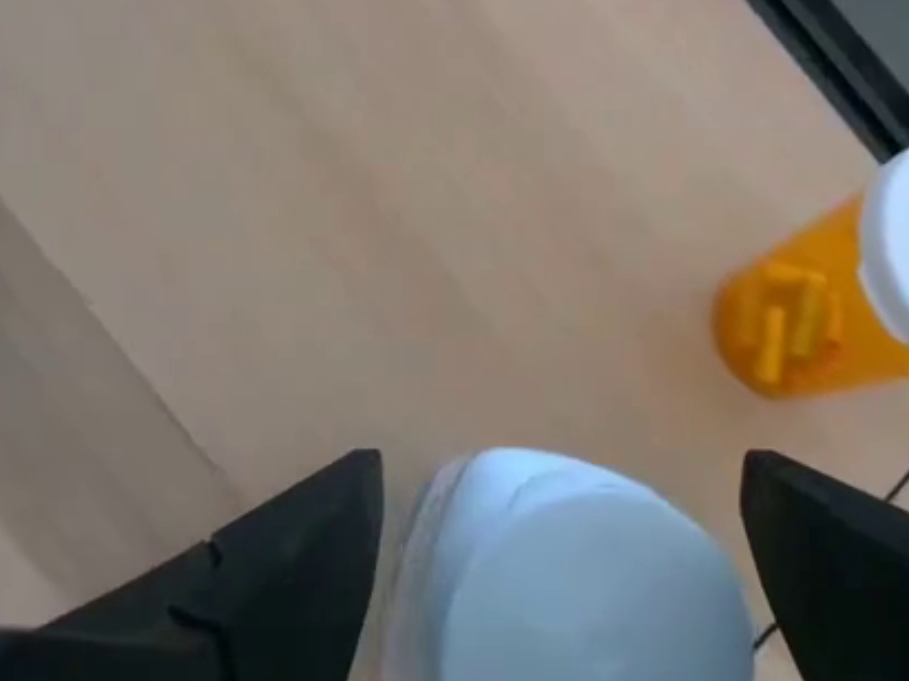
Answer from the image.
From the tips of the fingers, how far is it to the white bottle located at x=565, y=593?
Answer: 0.027 m in a straight line.
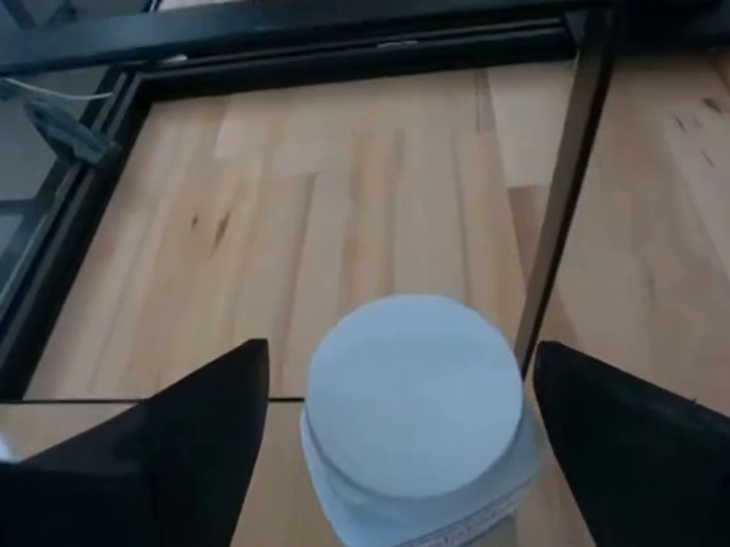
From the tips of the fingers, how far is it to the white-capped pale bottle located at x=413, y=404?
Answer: 0.029 m in a straight line.
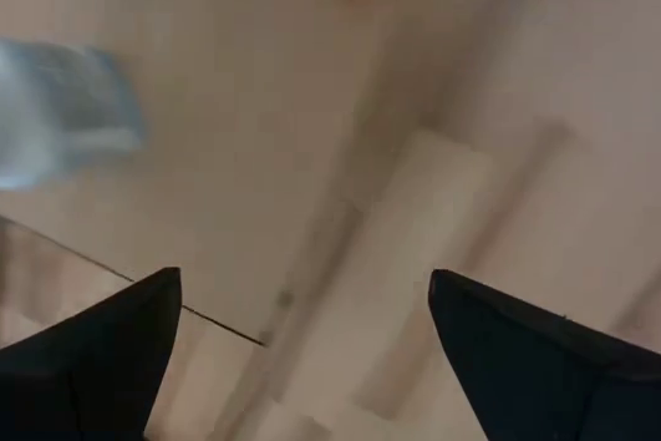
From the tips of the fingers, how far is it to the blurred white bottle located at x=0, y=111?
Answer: 0.125 m in a straight line.
